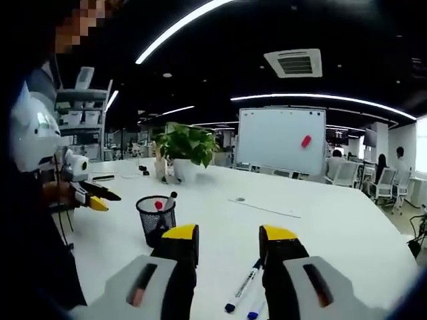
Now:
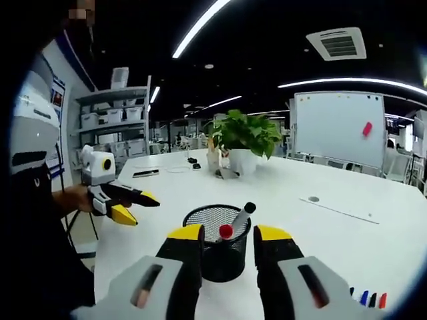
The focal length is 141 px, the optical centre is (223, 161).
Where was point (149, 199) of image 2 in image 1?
[113, 194]
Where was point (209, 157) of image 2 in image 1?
[156, 166]
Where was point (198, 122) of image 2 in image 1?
[150, 129]
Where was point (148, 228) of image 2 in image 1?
[110, 219]
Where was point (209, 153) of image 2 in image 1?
[157, 162]
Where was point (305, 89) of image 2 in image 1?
[256, 102]
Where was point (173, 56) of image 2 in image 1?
[136, 62]
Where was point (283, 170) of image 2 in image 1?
[221, 177]
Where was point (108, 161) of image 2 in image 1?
[85, 163]
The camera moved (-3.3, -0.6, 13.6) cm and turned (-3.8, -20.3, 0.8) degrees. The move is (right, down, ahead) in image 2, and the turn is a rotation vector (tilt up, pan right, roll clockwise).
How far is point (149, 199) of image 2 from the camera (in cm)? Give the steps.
In image 1: (113, 194)
Lens distortion: too large to triangulate
Depth by eye ≈ 25.2 cm
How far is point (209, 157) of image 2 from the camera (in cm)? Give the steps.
In image 1: (156, 166)
Lens distortion: too large to triangulate
Depth by eye ≈ 85.0 cm
